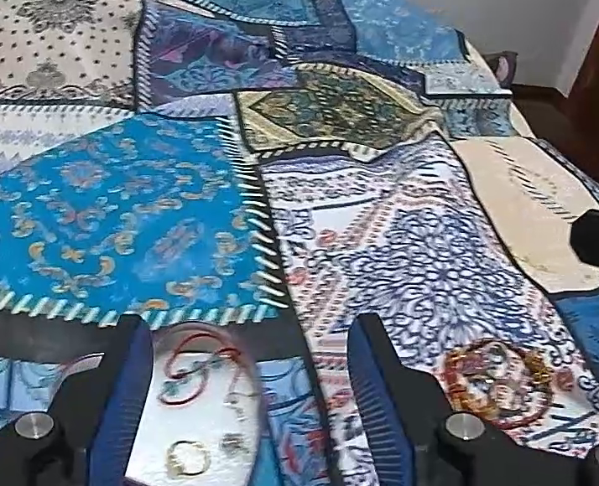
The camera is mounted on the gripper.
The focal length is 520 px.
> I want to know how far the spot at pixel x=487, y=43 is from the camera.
roughly 187.8 centimeters
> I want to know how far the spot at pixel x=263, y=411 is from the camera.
roughly 23.1 centimeters
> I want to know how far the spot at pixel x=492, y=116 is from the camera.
roughly 67.8 centimeters
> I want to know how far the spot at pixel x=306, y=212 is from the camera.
roughly 37.5 centimeters
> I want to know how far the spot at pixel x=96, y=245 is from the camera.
roughly 31.4 centimeters
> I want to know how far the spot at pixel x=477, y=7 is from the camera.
roughly 174.0 centimeters
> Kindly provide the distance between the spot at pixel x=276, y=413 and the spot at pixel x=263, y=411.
roughly 3.5 centimeters
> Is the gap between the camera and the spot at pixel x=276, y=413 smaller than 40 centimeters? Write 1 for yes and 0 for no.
1
